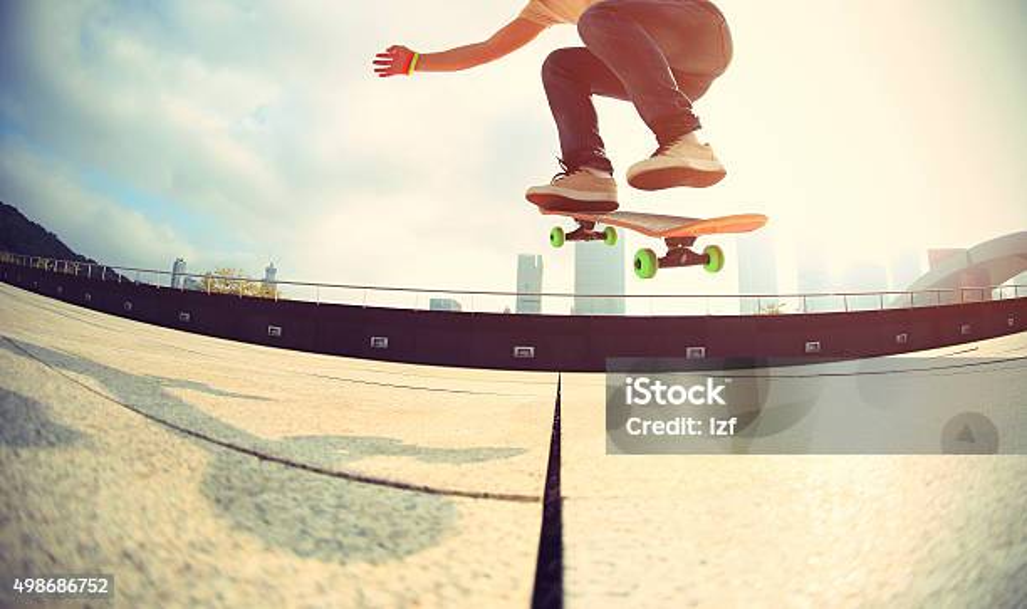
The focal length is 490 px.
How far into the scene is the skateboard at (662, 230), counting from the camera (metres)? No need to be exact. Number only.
1.67
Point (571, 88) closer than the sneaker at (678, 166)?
nope
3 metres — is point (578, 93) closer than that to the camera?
yep
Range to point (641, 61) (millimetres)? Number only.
1196
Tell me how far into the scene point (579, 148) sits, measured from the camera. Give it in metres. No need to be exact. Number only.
1.53
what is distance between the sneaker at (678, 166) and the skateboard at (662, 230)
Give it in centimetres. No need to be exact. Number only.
48
